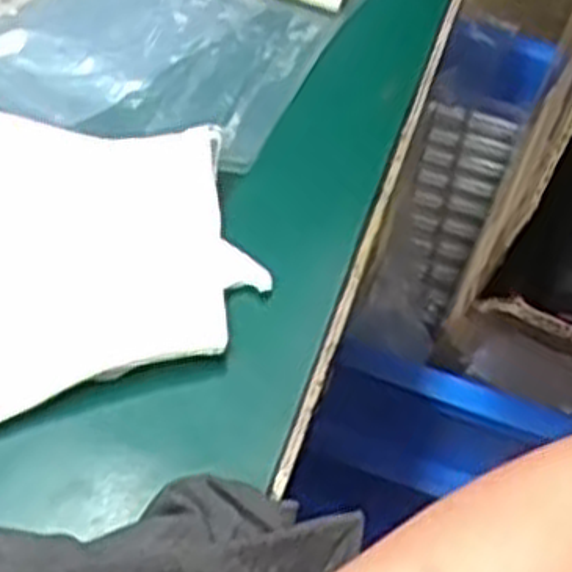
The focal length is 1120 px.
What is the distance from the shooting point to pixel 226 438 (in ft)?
1.078

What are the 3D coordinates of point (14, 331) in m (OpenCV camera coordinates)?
(-0.081, 0.014, 0.330)

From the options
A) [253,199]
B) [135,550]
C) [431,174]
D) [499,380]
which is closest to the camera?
[135,550]

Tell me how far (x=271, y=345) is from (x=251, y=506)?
57 mm

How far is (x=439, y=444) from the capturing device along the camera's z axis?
674 millimetres

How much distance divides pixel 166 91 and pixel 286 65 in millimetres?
45

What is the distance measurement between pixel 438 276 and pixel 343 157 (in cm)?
31.6

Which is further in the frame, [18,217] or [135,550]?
[18,217]

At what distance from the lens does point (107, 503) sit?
0.310m

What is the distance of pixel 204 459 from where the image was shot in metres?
0.323

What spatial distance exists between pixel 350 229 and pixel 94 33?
0.403 ft

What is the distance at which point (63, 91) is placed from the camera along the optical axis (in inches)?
15.27

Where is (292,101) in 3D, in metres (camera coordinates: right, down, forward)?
(0.002, -0.065, 0.391)

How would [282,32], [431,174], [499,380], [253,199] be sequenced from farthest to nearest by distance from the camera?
[431,174] → [499,380] → [282,32] → [253,199]

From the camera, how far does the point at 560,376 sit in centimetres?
58.8

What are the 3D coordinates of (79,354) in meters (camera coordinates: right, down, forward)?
(-0.062, 0.021, 0.332)

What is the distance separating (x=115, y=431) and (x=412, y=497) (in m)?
0.400

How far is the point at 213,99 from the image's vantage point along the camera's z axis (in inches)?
15.49

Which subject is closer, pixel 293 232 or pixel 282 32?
pixel 293 232

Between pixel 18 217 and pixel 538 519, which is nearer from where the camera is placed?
pixel 538 519

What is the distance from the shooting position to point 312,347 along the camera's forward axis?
346 millimetres

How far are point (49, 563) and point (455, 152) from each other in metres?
0.480

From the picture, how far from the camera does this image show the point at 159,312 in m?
0.340
